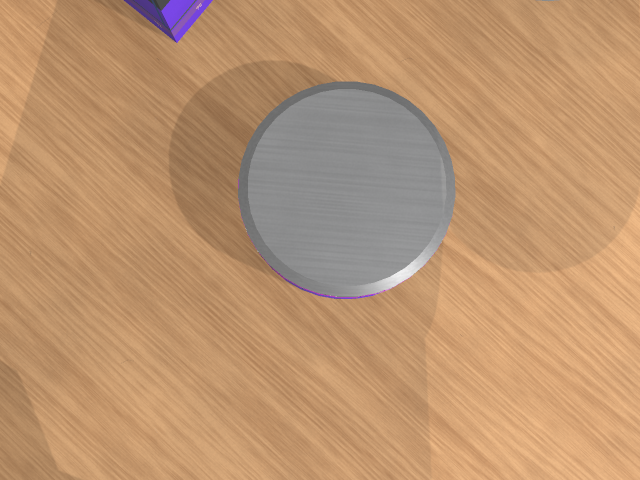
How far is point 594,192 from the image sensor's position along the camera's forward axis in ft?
1.49

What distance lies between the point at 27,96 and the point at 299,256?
0.458 feet

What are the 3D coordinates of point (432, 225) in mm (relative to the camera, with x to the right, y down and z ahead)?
(43, -6, 416)

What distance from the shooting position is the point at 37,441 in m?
0.44

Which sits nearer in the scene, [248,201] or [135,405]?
[248,201]

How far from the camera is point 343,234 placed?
0.42 metres

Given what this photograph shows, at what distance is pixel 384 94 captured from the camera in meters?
0.42

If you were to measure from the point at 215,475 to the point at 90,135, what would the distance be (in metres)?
0.15

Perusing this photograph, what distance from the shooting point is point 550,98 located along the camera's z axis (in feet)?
1.50

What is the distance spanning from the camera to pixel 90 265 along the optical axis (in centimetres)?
45.0

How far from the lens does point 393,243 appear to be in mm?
416

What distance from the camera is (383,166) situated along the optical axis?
41.8cm

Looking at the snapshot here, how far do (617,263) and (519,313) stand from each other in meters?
0.05

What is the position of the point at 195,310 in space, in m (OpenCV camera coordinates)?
(-0.052, 0.029, 0.448)

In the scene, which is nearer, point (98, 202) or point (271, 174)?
point (271, 174)

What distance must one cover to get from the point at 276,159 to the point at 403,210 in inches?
2.08

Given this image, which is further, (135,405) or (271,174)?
(135,405)
